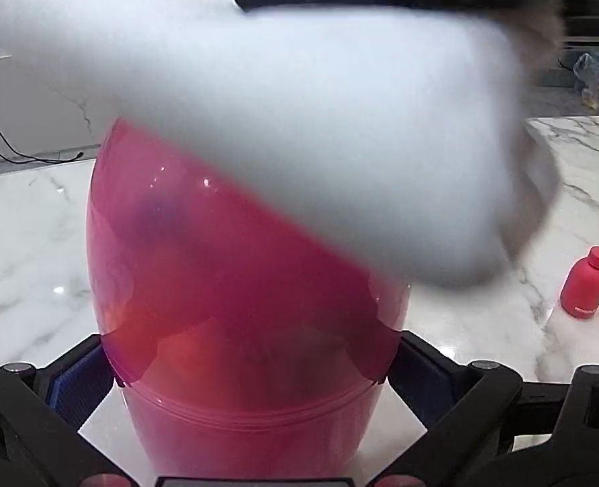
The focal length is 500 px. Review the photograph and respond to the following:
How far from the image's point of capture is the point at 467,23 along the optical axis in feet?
0.23

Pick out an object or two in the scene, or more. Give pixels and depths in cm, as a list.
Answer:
- small pink bottle (586, 281): 25.4 cm

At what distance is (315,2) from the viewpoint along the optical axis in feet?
0.24

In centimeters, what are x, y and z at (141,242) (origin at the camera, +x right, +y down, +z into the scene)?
(-3.0, 0.0, 9.1)

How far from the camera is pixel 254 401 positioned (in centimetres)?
10.2

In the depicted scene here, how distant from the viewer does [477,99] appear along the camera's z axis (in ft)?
0.23

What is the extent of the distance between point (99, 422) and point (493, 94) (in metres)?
0.20

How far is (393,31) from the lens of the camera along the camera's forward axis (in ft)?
0.23

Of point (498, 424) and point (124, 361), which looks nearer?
point (498, 424)

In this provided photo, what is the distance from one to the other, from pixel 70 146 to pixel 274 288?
138.4 centimetres

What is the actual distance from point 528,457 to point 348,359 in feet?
0.16

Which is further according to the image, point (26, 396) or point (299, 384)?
point (299, 384)

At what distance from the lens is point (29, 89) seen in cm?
115.6

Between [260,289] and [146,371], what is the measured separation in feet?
0.12

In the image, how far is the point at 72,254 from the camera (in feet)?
0.95

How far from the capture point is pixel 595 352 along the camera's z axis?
24.3cm

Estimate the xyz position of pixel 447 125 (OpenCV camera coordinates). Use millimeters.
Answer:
(22, -17, 70)

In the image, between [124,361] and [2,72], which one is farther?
[2,72]
